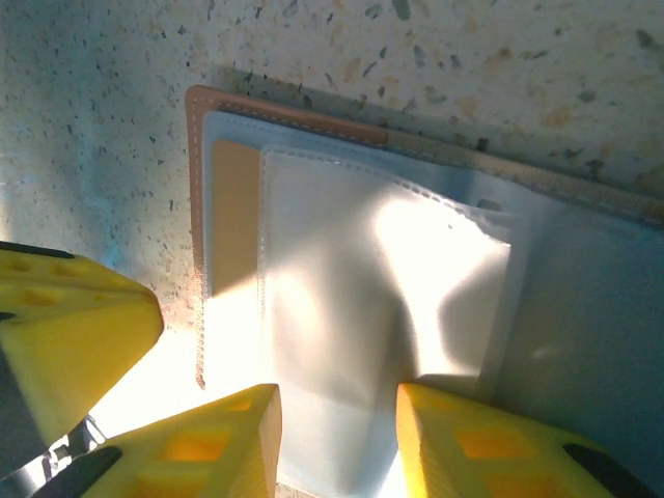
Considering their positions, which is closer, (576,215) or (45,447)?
(576,215)

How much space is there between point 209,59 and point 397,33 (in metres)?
0.056

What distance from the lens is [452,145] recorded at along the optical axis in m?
0.073

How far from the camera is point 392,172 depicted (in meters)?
0.077

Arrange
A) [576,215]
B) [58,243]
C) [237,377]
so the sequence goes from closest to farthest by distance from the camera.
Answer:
[576,215] → [237,377] → [58,243]

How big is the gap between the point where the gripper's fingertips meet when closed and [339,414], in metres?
0.013

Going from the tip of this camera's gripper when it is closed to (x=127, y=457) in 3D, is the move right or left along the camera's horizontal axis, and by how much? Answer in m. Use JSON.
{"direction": "left", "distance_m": 0.033}

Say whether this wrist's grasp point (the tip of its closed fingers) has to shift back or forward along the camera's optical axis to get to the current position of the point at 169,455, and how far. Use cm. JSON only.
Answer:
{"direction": "back", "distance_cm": 2.5}

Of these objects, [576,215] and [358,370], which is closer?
[576,215]

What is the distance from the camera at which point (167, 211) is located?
5.49 inches

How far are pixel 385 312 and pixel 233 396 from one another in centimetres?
3.6

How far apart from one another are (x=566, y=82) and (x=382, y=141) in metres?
0.033

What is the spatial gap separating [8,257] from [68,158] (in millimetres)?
75

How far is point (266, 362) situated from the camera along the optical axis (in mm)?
119

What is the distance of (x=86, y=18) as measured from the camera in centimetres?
13.7

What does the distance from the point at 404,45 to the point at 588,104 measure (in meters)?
0.033

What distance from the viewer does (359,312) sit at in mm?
91

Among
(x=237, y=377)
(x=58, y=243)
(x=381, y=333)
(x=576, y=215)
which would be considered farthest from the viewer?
(x=58, y=243)

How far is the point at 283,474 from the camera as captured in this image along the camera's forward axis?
0.128 m

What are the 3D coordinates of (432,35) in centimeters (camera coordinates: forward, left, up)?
(7.1, -1.7, 3.8)

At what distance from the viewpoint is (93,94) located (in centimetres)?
14.9

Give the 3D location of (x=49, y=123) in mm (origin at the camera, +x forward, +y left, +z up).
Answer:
(179, 127, 58)

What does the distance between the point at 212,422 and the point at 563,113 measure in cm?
7.8

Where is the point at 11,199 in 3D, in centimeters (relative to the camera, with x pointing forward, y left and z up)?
(24.1, 19.3, 3.2)

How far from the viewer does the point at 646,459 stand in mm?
68

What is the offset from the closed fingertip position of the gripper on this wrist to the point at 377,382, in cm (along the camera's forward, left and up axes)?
(0.1, -0.9, 0.5)
